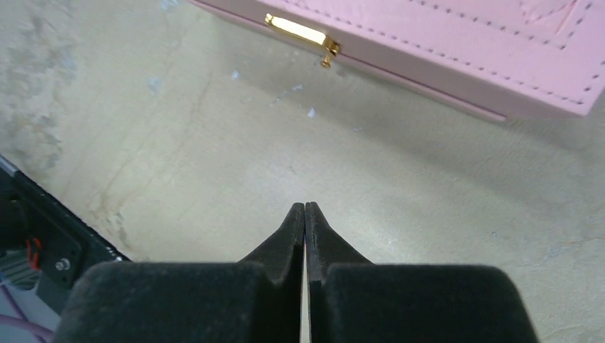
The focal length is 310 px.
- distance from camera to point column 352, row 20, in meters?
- 0.117 meters
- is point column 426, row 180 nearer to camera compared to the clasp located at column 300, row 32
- no
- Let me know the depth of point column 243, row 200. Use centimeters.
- 26.7 centimeters
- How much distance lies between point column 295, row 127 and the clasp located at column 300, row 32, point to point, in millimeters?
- 100 millimeters
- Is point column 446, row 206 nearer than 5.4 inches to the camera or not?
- no
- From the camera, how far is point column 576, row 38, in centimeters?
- 9.5 centimeters
